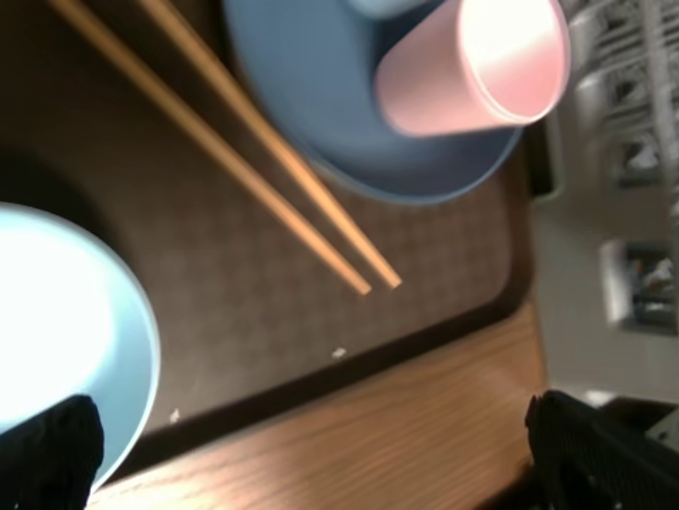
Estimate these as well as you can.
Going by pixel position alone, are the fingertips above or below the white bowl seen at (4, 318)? The fingertips appear below the white bowl seen at (4, 318) in the photo.
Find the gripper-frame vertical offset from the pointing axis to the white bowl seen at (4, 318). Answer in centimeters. For the arm to point straight at the white bowl seen at (4, 318), its up/down shift in the gripper frame is 4.0 cm down.
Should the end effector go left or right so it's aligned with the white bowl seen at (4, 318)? Left for the white bowl seen at (4, 318).
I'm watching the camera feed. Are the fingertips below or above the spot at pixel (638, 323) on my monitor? In the shot, the fingertips are below the spot at pixel (638, 323).
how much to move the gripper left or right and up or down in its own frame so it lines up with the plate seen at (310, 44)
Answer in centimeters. To line the gripper up with the plate seen at (310, 44) in its own frame, it should move 0.1 cm left and 6.5 cm up.
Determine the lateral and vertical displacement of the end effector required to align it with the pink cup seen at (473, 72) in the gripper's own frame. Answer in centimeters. To line the gripper up with the pink cup seen at (473, 72) in its own frame, it should move 7.3 cm right and 5.5 cm up.
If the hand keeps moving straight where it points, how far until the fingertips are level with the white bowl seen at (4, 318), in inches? 3.7 in or so.
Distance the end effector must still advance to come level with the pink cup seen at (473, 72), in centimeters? The pink cup seen at (473, 72): 15.1 cm.
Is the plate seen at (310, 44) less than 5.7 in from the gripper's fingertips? No
